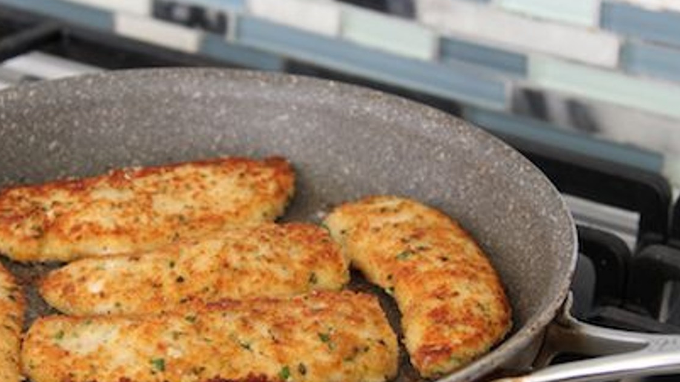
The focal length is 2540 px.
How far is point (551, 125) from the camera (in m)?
1.312
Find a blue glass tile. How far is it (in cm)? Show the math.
Position in the image: (372, 62)
Endpoints: (237, 26), (505, 98)
Apparent span = √((505 - 237)² + (98 - 26)²) = 278 px
Physical span ≈ 14.9 cm
Depth = focal length · physical span / apparent span = 2540 · 14.9 / 278 = 136.1 cm
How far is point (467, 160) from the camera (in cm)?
120.5
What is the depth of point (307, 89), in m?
1.246
